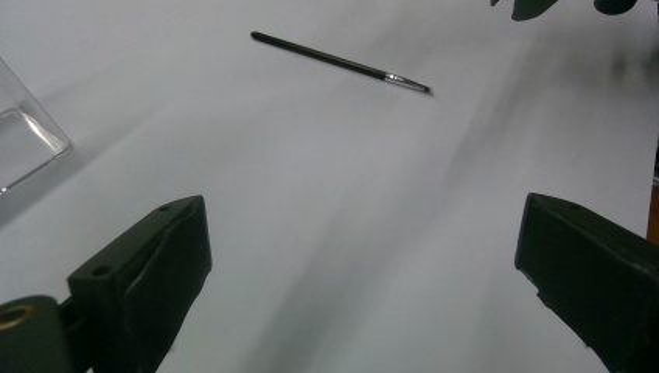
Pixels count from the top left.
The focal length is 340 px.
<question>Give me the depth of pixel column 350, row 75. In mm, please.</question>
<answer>About 255 mm from the camera.</answer>
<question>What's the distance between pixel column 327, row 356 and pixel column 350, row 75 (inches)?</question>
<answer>Estimated: 7.6 in.</answer>
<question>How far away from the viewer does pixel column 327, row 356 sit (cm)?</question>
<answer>Approximately 14.8 cm.</answer>
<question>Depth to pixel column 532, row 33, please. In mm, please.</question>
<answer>It's about 305 mm away.</answer>
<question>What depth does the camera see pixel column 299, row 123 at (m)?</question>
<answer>Roughly 0.223 m.</answer>
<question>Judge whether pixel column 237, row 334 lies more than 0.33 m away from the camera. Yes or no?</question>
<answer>No</answer>
